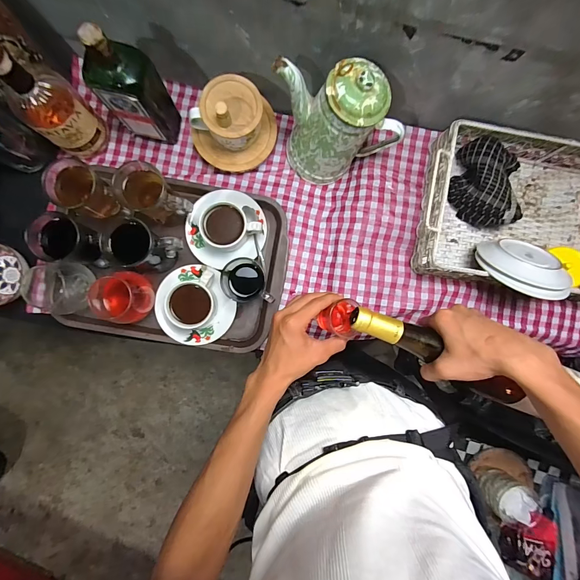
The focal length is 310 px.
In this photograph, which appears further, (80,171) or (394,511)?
(80,171)

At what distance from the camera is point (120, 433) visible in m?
1.243

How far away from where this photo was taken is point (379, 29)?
40.8 cm

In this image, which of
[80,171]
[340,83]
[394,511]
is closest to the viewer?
[394,511]

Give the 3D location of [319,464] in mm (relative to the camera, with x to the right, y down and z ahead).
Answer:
(34, 199, 358)

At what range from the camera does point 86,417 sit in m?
1.221

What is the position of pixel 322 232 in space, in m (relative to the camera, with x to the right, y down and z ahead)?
(0.064, -0.114, 0.618)

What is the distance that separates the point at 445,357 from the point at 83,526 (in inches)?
59.91

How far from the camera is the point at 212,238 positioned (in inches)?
21.37

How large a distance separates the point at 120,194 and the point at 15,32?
0.971ft

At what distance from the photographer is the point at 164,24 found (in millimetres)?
464

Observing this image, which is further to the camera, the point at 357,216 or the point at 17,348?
the point at 17,348

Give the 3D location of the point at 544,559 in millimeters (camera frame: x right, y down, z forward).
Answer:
(659, 698, 813)

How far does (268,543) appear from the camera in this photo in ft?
1.042

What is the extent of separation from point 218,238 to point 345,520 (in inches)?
17.09

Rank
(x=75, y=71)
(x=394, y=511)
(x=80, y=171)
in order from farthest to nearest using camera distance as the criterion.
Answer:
(x=75, y=71) → (x=80, y=171) → (x=394, y=511)

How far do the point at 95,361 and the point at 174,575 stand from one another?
1.134 metres

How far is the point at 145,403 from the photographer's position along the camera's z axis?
1258 millimetres

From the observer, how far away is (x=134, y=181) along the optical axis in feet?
1.657

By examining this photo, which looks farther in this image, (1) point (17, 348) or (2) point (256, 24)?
(1) point (17, 348)

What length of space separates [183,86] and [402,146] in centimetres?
43.3

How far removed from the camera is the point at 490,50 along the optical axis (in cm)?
41.0

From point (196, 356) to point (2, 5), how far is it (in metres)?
1.062
